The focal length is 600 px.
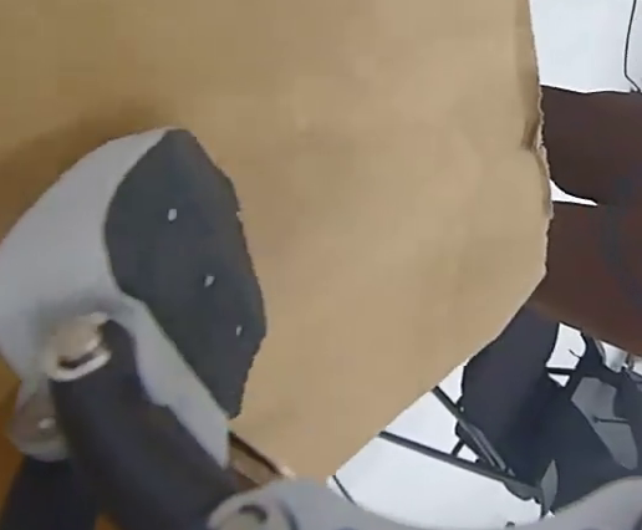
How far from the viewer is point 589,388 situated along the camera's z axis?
1716mm

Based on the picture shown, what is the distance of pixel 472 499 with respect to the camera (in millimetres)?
2655

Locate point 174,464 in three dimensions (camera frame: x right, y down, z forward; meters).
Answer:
(-0.015, 0.021, 0.075)

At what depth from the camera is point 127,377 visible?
0.082 meters

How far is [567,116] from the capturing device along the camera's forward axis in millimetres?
894

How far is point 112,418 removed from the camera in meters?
0.078

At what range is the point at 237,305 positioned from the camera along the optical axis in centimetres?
11.8

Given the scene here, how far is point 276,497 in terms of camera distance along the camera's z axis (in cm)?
7.0

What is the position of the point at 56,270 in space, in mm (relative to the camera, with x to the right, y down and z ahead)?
(-35, 0, 92)

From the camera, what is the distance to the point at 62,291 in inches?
3.62

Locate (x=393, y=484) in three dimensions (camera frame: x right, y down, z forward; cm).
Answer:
(26.9, 78.6, 231.6)

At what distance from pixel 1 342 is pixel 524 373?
5.461 feet

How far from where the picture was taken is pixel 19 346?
0.094 metres
